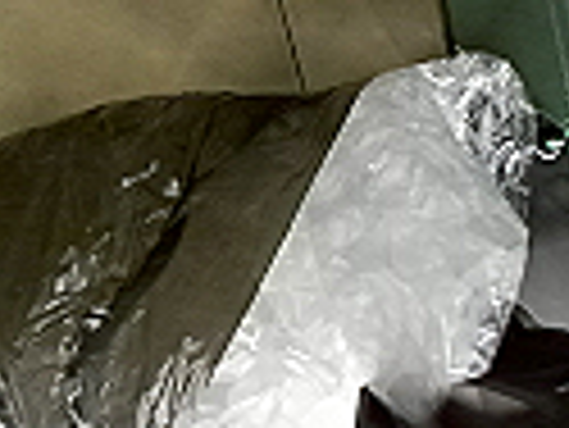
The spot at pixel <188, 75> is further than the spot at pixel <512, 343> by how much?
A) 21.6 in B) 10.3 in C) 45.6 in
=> A
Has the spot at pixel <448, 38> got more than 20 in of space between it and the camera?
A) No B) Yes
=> B
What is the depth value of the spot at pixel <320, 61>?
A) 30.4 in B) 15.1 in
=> A
